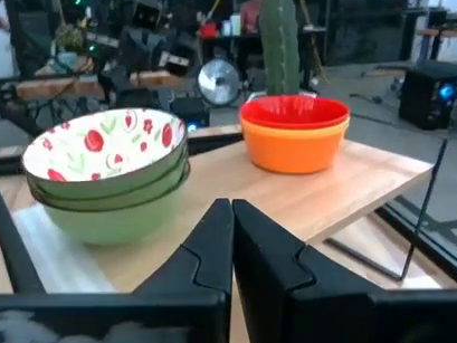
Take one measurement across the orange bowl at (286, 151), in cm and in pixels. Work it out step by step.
True span ≈ 9.7 cm
Edge pixels: (246, 144), (339, 146)
Span in pixels = √((339 − 246)² + (146 − 144)²) = 93 px
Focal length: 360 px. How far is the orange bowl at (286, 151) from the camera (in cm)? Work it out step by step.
Distance = focal length × true span / span in pixels = 360 × 9.7 / 93 = 37.5 cm
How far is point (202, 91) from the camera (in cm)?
411.6
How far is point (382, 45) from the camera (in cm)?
497.4
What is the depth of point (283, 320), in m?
0.067
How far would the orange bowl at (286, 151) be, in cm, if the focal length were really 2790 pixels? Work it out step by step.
Distance = focal length × true span / span in pixels = 2790 × 9.7 / 93 = 291.0 cm
